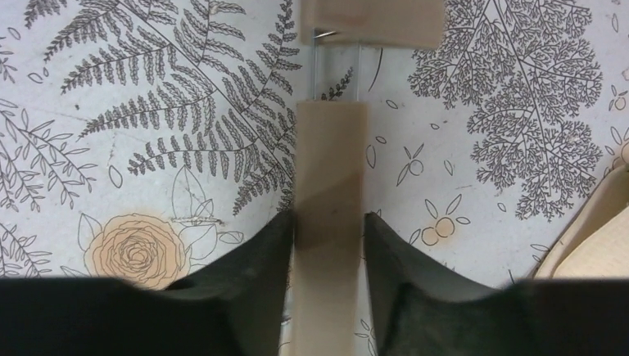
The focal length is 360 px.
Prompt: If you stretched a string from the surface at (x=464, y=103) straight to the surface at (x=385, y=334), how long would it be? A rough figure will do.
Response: roughly 4 inches

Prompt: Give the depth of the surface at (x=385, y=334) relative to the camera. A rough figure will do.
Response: roughly 4 inches

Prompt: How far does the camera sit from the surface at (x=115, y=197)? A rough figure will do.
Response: roughly 6 inches

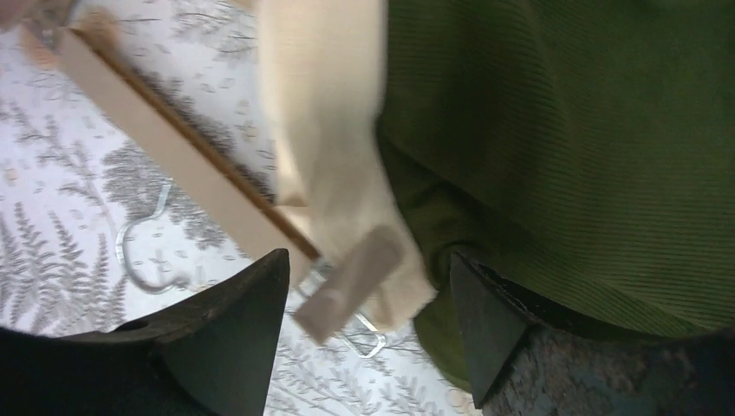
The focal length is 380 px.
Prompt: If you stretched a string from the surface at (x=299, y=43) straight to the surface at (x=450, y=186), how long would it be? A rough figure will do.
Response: roughly 3 inches

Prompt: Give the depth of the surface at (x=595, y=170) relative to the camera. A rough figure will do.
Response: roughly 5 inches

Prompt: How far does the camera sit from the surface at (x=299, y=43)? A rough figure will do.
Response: roughly 5 inches

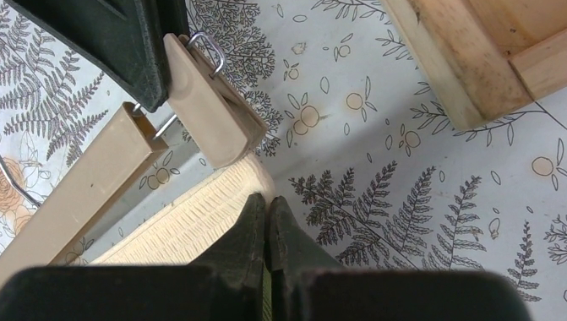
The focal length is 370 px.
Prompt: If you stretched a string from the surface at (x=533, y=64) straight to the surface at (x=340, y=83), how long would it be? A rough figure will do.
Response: roughly 3 inches

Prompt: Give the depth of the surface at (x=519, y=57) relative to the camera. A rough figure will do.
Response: roughly 5 inches

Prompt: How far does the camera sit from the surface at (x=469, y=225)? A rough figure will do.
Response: roughly 7 inches

